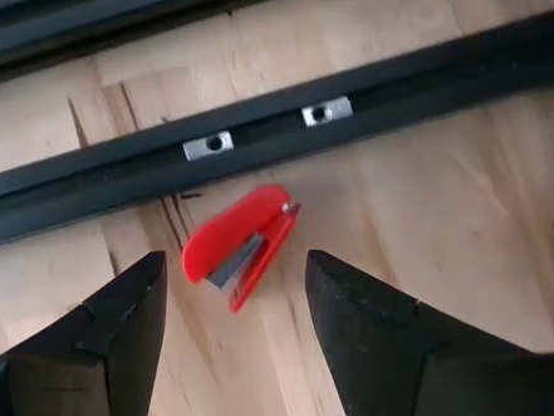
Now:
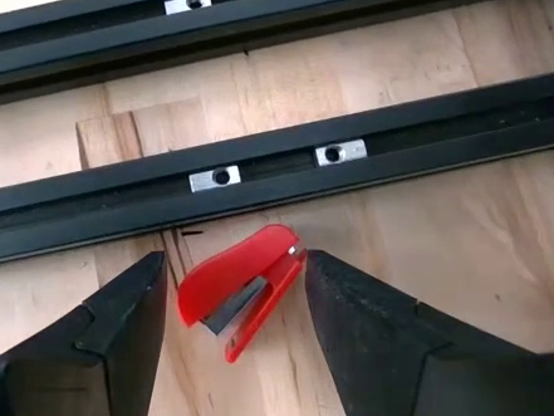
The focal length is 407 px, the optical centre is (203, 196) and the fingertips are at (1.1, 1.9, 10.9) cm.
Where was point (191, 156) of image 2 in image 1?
[183, 126]
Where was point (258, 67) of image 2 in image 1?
[242, 27]
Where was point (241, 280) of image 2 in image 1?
[240, 239]
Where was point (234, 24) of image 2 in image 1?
out of view
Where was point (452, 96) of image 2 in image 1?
[434, 47]
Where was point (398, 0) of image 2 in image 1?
out of view
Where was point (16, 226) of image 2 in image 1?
[25, 205]
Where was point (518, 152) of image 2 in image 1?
[496, 98]
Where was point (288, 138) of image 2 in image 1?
[275, 102]
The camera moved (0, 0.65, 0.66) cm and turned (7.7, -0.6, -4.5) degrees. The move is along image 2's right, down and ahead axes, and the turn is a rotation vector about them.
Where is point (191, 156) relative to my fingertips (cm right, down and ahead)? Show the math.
Match in image 1: (183, 126)
Lens distortion: small
Corrected for the turn = (183, 126) rotated by (-7.7, 0.6, 4.5) degrees = (191, 180)
Shift in y = 180 - 156 = 24 px
Pixels from centre = 180 - 196 = -16 px
Depth = (focal length * move down - pixels from centre * move ahead) / shift = (407 * 0.65 - (-16) * 0.66) / 24 = (264.55 - (-10.56)) / 24 = 275.11 / 24 = 11.5 cm
Right of the camera = (x - centre x) * depth / focal length = (191 - 203) * 11.5 / 407 = -0.3 cm
Down from the camera = (y - centre y) * depth / focal length = (156 - 196) * 11.5 / 407 = -1.1 cm
Offset = (right, down, depth) - fingertips = (-0.3, -1.1, 11.5) - (1.1, 1.9, 10.9) = (-1.4, -3.0, 0.6) cm
Between the fingers? no
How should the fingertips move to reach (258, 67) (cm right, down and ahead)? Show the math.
Match in image 1: (242, 27)
Lens distortion: small
Corrected for the turn = (242, 27) rotated by (-7.7, 0.6, 4.5) degrees = (255, 91)
Shift in y = 91 - 67 = 24 px
Pixels from centre = 91 - 196 = -105 px
Depth = (focal length * move down - pixels from centre * move ahead) / shift = (407 * 0.65 - (-105) * 0.66) / 24 = (264.55 - (-69.3)) / 24 = 333.85 / 24 = 13.9 cm
Right of the camera = (x - centre x) * depth / focal length = (258 - 203) * 13.9 / 407 = 1.9 cm
Down from the camera = (y - centre y) * depth / focal length = (67 - 196) * 13.9 / 407 = -4.4 cm
Offset = (right, down, depth) - fingertips = (1.9, -4.4, 13.9) - (1.1, 1.9, 10.9) = (0.8, -6.3, 3.0) cm
Between the fingers? no
